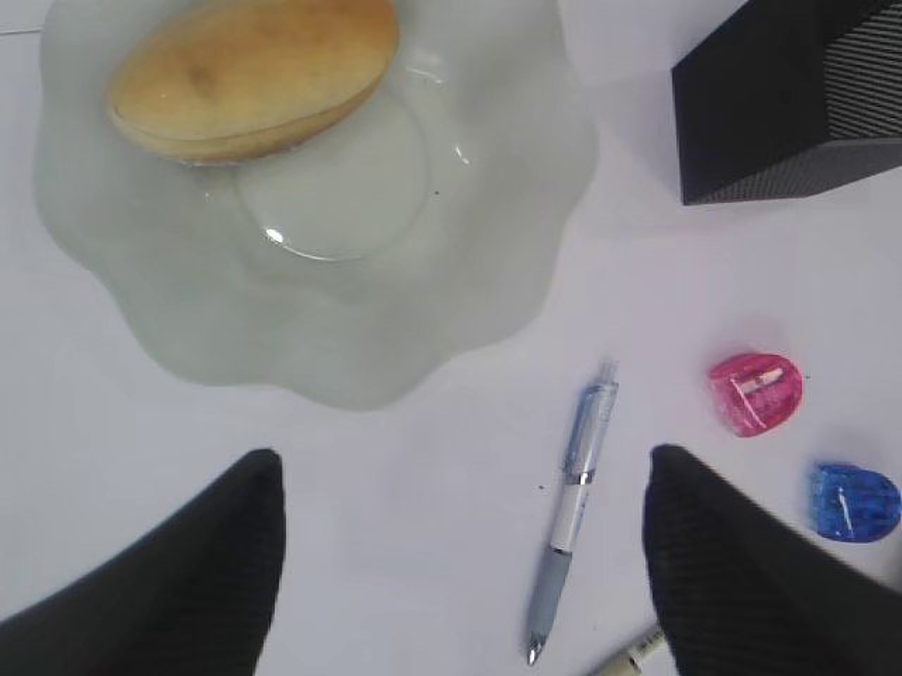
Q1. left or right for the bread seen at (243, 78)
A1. Left.

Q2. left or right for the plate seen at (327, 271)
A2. Left.

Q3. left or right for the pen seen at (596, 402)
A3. Right.

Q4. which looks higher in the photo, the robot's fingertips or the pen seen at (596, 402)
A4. The pen seen at (596, 402).

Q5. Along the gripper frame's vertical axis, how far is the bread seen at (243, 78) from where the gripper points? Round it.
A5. Up 6 cm.

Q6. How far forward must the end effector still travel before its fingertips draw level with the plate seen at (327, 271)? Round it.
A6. 20 cm.

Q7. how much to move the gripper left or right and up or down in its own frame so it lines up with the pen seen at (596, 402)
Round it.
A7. Right 7 cm and down 9 cm.

